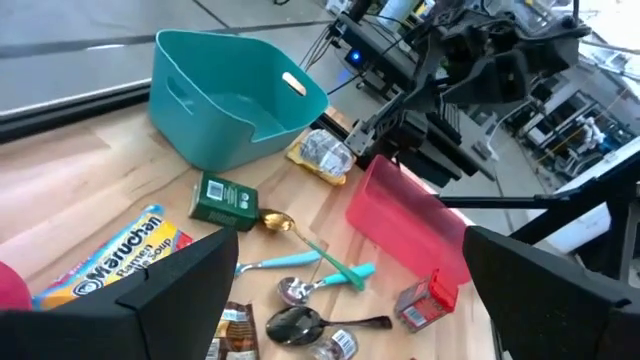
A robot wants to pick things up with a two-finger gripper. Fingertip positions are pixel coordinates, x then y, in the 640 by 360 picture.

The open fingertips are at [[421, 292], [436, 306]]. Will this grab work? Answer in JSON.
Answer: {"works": false, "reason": "too_narrow"}

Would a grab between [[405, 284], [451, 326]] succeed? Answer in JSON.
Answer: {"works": true}

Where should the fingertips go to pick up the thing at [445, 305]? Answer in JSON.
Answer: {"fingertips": [[412, 274], [449, 320]]}

